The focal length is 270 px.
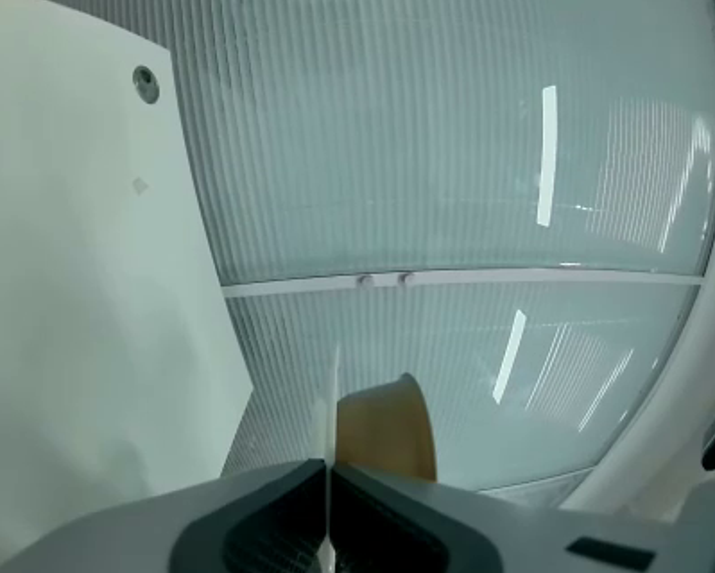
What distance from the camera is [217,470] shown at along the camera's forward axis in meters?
0.42

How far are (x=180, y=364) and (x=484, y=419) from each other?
3.200 ft

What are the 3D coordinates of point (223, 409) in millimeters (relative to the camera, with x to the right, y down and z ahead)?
(-289, 259, 496)

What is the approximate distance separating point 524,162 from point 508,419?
2.787 ft

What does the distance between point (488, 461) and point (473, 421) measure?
1.037ft

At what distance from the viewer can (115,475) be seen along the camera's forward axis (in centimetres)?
19.5

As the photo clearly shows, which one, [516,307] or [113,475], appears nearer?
[113,475]

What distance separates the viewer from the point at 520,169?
0.57 metres

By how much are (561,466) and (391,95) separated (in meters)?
1.70

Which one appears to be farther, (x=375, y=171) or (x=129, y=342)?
(x=375, y=171)

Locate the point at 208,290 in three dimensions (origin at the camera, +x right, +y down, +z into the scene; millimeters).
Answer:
(-301, 1, 505)

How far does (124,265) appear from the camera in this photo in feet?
0.93

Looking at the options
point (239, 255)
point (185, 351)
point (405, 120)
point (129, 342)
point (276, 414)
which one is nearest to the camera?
point (129, 342)

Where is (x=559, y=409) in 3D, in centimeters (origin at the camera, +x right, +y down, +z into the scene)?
(81.0, 44.2, 87.4)

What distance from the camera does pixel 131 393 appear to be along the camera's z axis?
0.854ft

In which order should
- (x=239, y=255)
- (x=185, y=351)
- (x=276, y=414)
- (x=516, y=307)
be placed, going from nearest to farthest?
(x=185, y=351) → (x=239, y=255) → (x=516, y=307) → (x=276, y=414)

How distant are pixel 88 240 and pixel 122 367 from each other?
162 millimetres

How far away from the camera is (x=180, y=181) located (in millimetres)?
423

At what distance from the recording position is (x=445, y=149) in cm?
55.7

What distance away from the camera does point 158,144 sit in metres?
0.36

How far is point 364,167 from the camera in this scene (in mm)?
567

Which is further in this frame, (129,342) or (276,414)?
(276,414)

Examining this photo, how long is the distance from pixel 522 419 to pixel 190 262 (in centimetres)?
117.2
